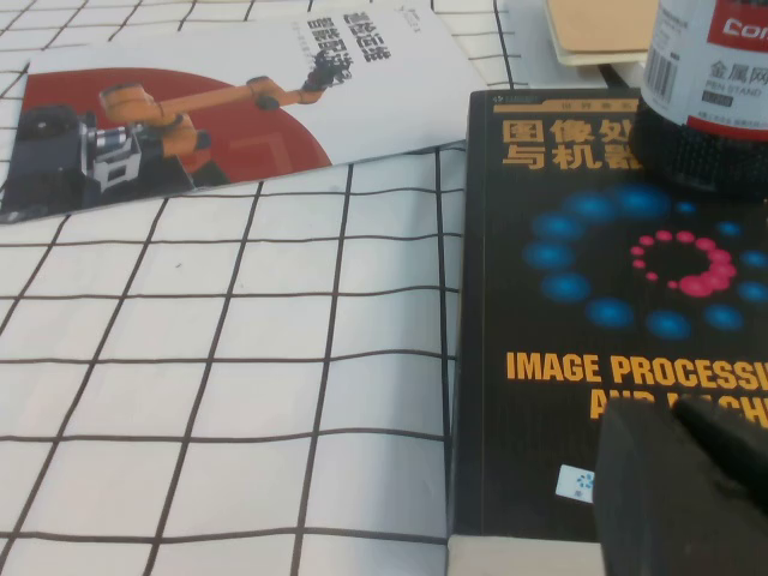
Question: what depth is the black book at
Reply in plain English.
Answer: Approximately 26.9 centimeters.

